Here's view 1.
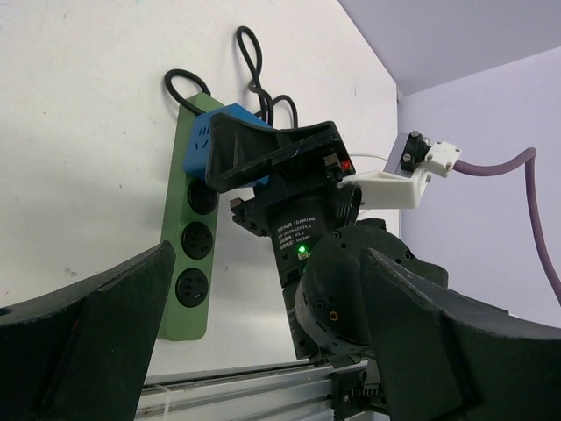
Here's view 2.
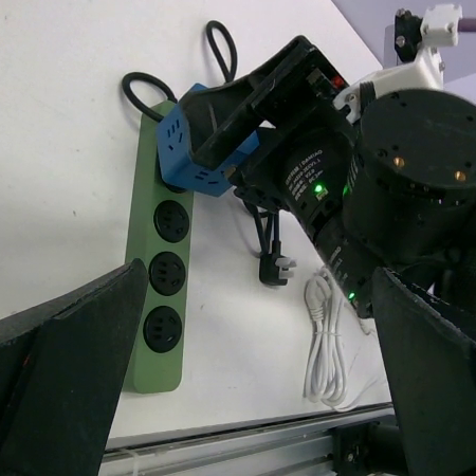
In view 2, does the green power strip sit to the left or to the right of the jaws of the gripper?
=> left
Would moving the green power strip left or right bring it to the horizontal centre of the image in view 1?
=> right
